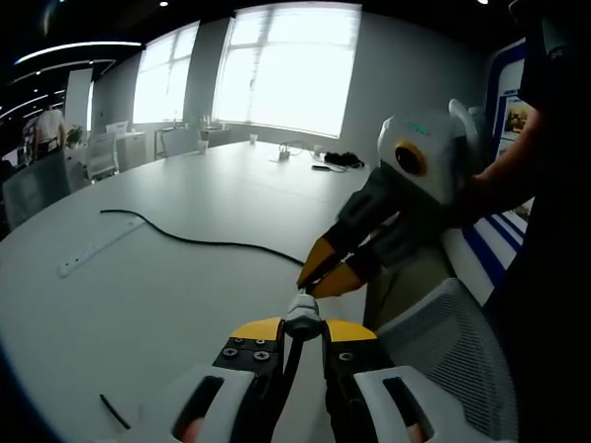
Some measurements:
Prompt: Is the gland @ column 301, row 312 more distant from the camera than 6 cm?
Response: Yes

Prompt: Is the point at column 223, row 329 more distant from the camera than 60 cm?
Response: No

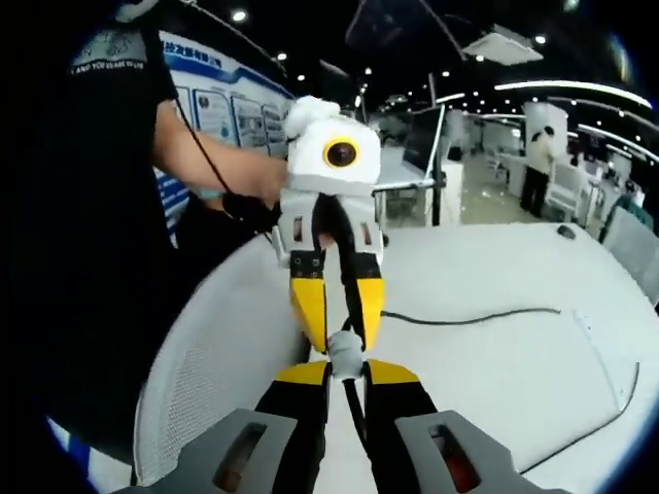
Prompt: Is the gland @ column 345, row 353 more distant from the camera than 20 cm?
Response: No

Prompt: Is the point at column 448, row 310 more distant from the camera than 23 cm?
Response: Yes

